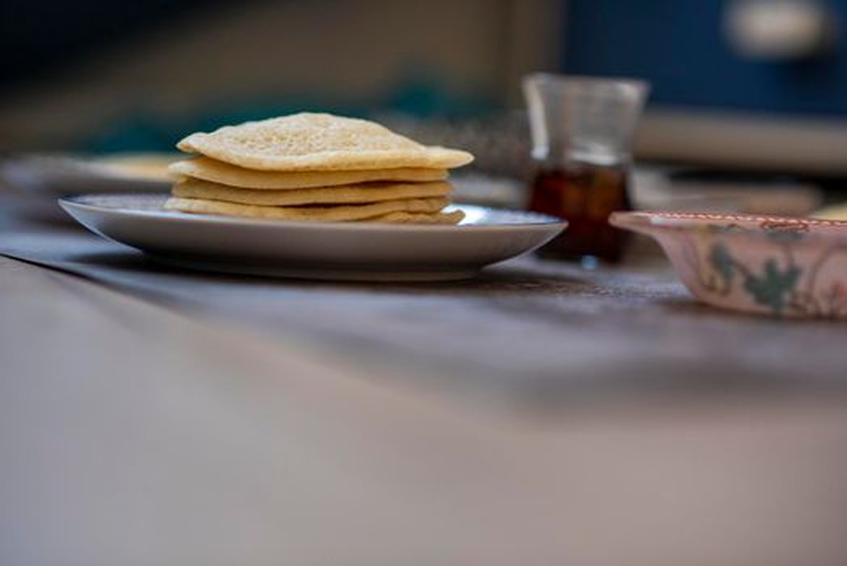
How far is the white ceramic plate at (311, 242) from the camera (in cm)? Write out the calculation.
Edge pixels: (63, 210), (562, 229)
Actual span ≈ 19.5 cm
Span in the image = √((562 - 63)² + (229 - 210)²) = 499 px
Focal length ≈ 1950 px
Depth = focal length × actual span / span in the image = 1950 × 19.5 / 499 = 76.2 cm
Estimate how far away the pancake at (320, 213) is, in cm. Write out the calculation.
Edge pixels: (178, 212), (461, 213)
Actual span ≈ 11.5 cm
Span in the image = √((461 - 178)² + (213 - 212)²) = 283 px
Depth = focal length × actual span / span in the image = 1950 × 11.5 / 283 = 79.2 cm
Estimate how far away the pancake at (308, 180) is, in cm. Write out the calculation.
Edge pixels: (169, 166), (445, 180)
Actual span ≈ 11.2 cm
Span in the image = √((445 - 169)² + (180 - 166)²) = 276 px
Depth = focal length × actual span / span in the image = 1950 × 11.2 / 276 = 79.1 cm
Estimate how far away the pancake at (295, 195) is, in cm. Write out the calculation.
Edge pixels: (172, 192), (447, 195)
Actual span ≈ 11.2 cm
Span in the image = √((447 - 172)² + (195 - 192)²) = 275 px
Depth = focal length × actual span / span in the image = 1950 × 11.2 / 275 = 79.4 cm
